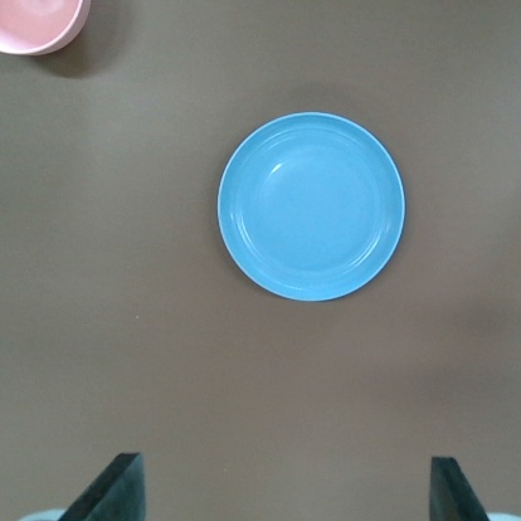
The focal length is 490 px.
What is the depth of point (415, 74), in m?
0.514
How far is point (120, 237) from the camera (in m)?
0.543
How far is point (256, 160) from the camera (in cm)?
52.0
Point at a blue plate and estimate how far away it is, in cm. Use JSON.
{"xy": [311, 200], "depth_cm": 53.3}
